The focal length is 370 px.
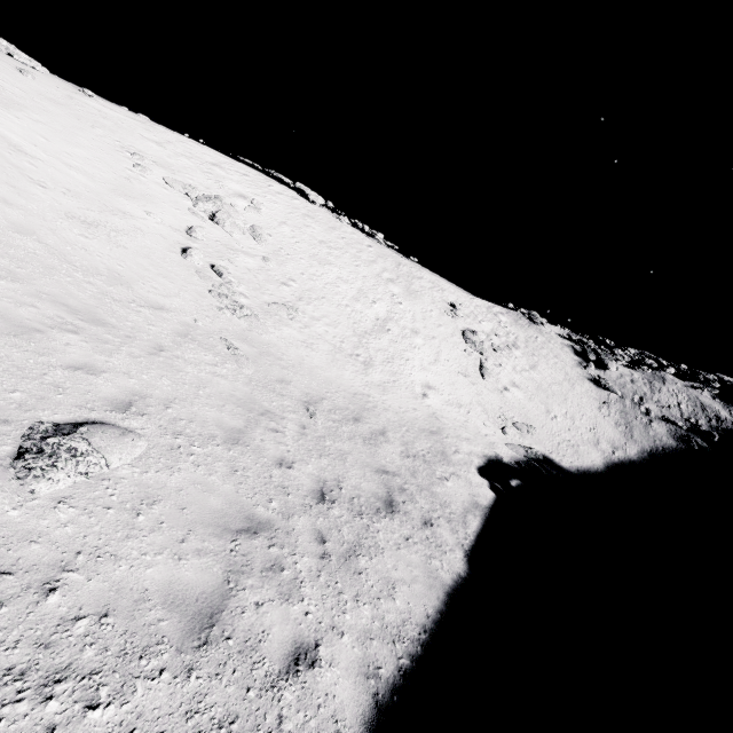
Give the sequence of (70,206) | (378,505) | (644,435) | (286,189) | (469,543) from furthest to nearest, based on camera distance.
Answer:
1. (286,189)
2. (644,435)
3. (70,206)
4. (469,543)
5. (378,505)

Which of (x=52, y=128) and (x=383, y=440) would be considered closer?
(x=383, y=440)

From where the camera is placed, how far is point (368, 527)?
25.6 feet

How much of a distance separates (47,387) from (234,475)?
3208 millimetres

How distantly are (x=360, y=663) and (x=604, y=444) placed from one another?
82.8 feet

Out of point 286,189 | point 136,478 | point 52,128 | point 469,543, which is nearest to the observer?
point 136,478

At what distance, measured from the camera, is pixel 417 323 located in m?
26.4

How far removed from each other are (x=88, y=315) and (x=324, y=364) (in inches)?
333

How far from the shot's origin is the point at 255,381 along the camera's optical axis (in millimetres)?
10891

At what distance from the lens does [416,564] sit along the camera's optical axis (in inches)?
294

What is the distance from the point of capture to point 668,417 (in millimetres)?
28406

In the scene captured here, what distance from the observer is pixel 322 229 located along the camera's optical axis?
27.8m

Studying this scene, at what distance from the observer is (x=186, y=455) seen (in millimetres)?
6336

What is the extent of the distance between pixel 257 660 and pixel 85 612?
1720 millimetres

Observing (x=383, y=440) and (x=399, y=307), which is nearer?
(x=383, y=440)

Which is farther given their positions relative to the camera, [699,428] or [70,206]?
[699,428]

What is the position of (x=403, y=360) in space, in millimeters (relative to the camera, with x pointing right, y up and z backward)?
(2174, 368, -21406)

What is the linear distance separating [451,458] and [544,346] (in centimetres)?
2355

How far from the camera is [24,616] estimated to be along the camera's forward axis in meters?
3.04

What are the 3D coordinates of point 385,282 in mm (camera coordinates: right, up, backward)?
(1457, 6489, -28250)

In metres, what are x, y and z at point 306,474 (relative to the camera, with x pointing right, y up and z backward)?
(-1.35, -2.44, -8.26)

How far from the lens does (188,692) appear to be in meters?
3.22

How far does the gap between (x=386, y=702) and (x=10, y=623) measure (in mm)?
3829
